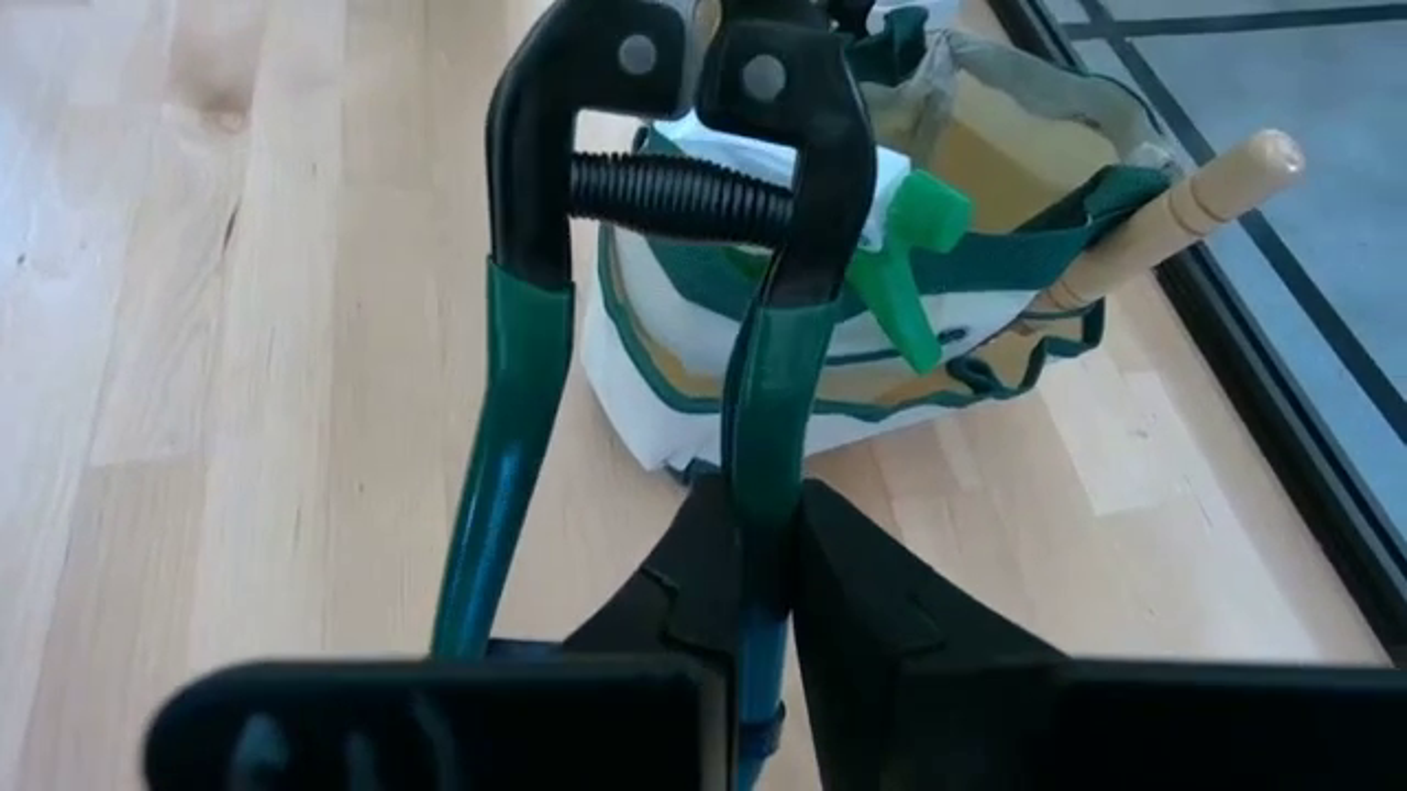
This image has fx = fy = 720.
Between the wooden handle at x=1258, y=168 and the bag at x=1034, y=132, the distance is 8.6 cm.
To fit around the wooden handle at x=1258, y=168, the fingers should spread 1.7 cm.
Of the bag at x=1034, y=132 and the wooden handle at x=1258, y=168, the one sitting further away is the bag.
